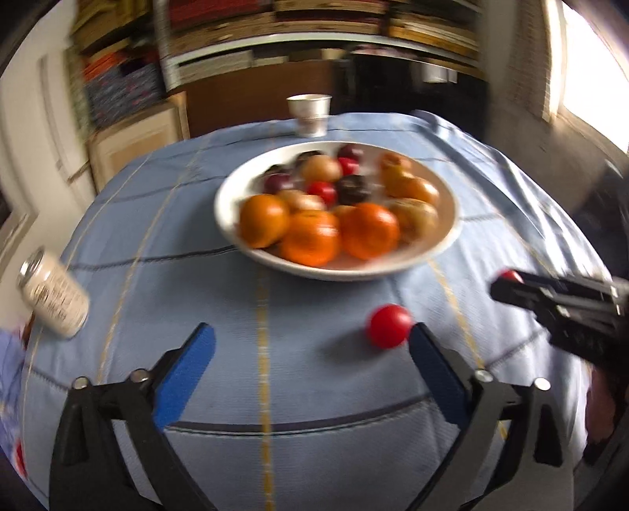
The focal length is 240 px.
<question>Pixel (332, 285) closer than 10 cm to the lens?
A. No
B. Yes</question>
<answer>A</answer>
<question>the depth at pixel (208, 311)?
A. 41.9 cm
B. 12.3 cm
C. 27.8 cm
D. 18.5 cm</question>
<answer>D</answer>
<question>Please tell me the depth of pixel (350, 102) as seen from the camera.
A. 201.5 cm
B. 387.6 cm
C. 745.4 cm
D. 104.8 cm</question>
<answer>D</answer>
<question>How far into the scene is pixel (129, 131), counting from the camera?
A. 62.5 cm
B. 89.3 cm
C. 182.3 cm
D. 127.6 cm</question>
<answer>B</answer>
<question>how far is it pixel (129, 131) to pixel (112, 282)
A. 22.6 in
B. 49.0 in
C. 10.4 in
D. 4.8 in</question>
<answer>B</answer>
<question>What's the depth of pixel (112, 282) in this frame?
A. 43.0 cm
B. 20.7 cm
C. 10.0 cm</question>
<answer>B</answer>
